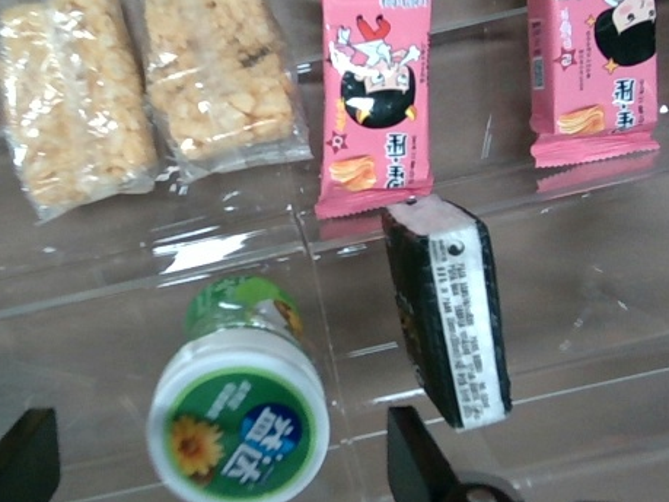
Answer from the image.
The estimated width of the green label at <238, 429> is 4.4 centimeters.
